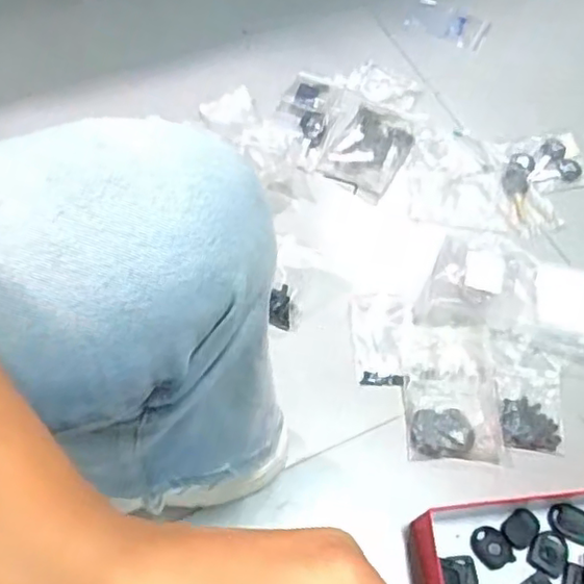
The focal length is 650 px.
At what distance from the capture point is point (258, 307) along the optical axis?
28.6cm

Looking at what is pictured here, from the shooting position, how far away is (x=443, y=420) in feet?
2.205

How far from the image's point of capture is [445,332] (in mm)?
719

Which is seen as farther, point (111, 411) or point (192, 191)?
point (111, 411)

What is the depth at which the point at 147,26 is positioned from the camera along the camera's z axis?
0.978 m

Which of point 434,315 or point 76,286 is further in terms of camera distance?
point 434,315

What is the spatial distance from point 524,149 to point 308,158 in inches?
11.19

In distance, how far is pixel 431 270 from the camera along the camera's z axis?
771 millimetres

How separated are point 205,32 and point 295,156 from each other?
1.051ft

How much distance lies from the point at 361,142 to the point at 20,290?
0.663m

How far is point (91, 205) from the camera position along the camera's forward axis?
9.23 inches

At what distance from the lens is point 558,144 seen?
0.871m

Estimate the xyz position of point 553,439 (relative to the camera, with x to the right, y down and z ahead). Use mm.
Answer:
(267, 150, 678)

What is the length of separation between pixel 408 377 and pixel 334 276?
5.87 inches

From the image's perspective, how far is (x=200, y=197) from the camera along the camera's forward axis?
240 mm

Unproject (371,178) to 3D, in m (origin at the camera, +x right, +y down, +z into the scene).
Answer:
(0.098, -0.143, 0.810)

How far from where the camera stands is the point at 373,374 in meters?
0.698

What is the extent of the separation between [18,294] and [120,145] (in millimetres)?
67

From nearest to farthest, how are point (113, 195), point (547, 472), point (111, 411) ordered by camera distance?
1. point (113, 195)
2. point (111, 411)
3. point (547, 472)

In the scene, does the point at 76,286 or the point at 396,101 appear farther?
the point at 396,101

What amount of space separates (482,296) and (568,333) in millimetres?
110

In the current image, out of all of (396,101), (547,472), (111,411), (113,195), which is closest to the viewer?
(113,195)

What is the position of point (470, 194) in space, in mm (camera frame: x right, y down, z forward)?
(221, -123, 811)
